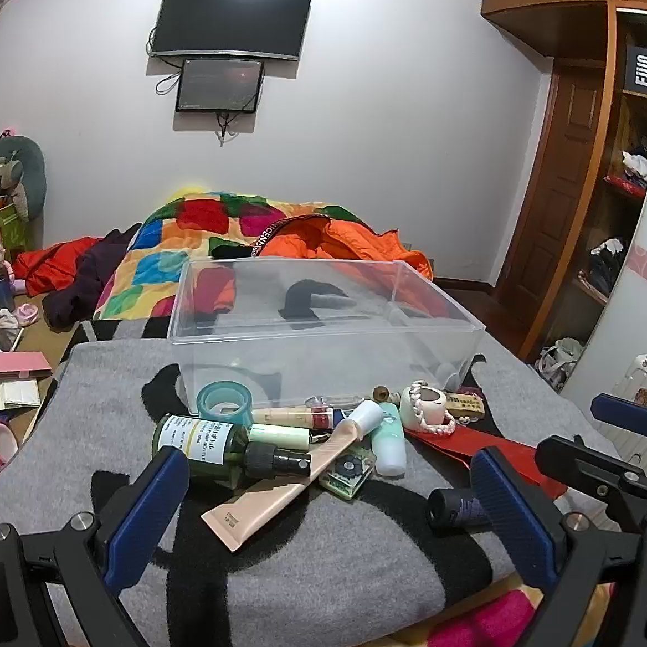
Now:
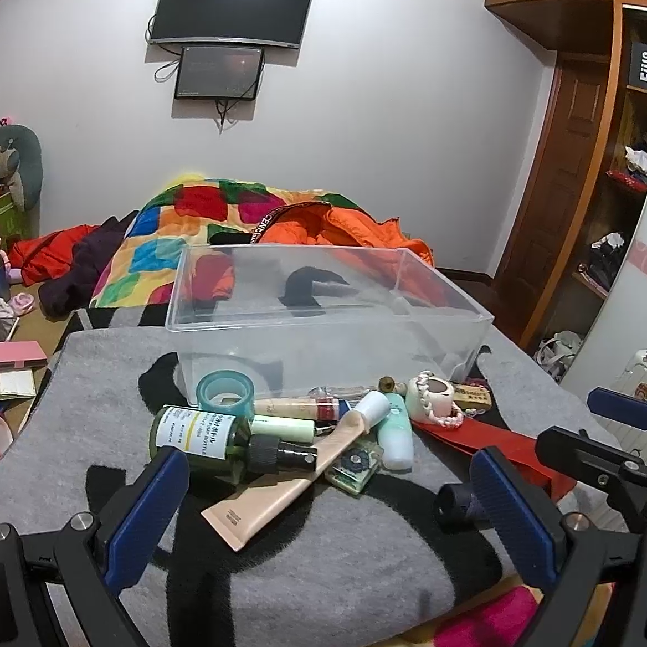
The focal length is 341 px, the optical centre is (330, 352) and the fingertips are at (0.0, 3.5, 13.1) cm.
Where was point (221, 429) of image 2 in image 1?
[219, 436]
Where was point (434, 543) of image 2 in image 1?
[425, 546]
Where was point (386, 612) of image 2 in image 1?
[377, 612]
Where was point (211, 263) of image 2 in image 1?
[212, 276]
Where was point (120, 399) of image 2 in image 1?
[125, 408]
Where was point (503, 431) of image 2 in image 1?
[496, 438]
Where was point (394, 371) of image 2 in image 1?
[388, 381]
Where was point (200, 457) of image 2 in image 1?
[200, 462]
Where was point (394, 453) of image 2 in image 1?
[387, 460]
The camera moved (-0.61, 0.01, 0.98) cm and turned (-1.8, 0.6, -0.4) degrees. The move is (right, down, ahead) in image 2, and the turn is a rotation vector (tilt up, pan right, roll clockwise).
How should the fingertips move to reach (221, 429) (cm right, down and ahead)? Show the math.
Match in image 1: (219, 436)
Lens distortion: small
Corrected for the turn = (219, 436) rotated by (1.8, -0.6, 0.4) degrees = (215, 424)
Parallax in x = 215 − 221 = -6 px, too small to triangulate
Depth by eye ≈ 17.2 cm
Right of the camera ≈ -5.8 cm
Down from the camera ≈ 4.1 cm
From the fingertips = (right, down, depth) − fingertips = (-5.8, 4.1, 17.2) − (0.0, 3.5, 13.1) = (-5.8, 0.6, 4.1) cm
Between the fingers? no
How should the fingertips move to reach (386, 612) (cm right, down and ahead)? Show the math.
Match in image 1: (377, 612)
Lens distortion: significant, but it mostly cancels in the depth
Corrected for the turn = (377, 612) rotated by (1.8, -0.6, 0.4) degrees = (371, 595)
Parallax in y = 595 − 612 = -17 px
Pixels from centre = 595 − 352 = 243 px
Depth = (focal length × move down − pixels from centre × move ahead) / parallax = (341 × 0.01 − 243 × 0.98) / (-17) = (3.41 − 238.14) / (-17) = -234.73 / (-17) = 13.8 cm
Right of the camera ≈ 2.9 cm
Down from the camera ≈ 13.6 cm
From the fingertips = (right, down, depth) − fingertips = (2.9, 13.6, 13.8) − (0.0, 3.5, 13.1) = (2.9, 10.1, 0.7) cm
Between the fingers? no
